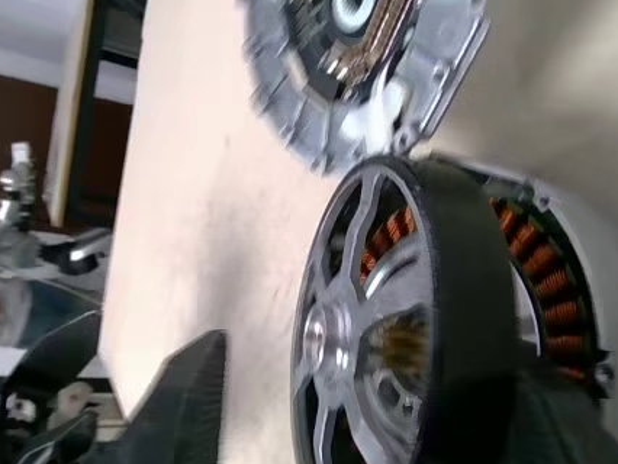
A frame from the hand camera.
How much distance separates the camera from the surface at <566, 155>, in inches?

Close to 4.9 in.

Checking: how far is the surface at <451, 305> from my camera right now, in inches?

3.3 in or so.

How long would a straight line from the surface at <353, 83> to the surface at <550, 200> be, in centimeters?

roughly 7.0 cm

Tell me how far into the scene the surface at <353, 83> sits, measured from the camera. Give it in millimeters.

Approximately 159 mm.

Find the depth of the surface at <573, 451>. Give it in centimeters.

The surface at <573, 451> sits about 7.0 cm away.

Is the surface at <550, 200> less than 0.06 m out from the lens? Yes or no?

no

